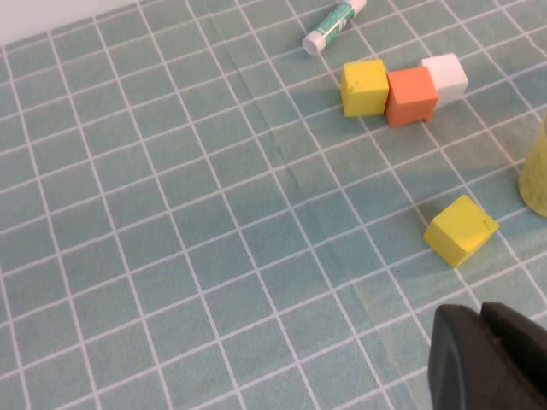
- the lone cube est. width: 4.7 cm
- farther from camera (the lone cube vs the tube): the tube
